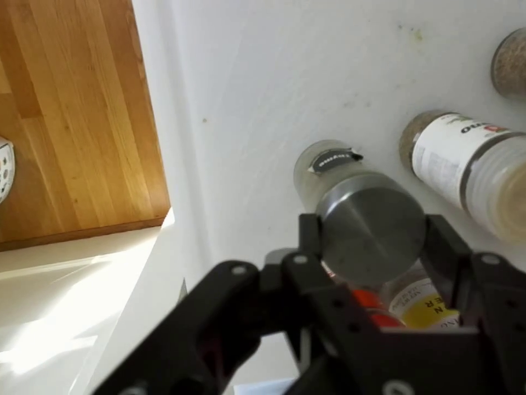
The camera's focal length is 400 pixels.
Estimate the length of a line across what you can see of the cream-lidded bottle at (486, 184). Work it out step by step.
Actual size ~ 4.4 cm
Edges: (473, 219), (509, 129)
Size in the image = sqrt((509 - 473)**2 + (219 - 129)**2) = 97 px
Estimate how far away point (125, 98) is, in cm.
113.0
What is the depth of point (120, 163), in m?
1.197
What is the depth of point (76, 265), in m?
1.101
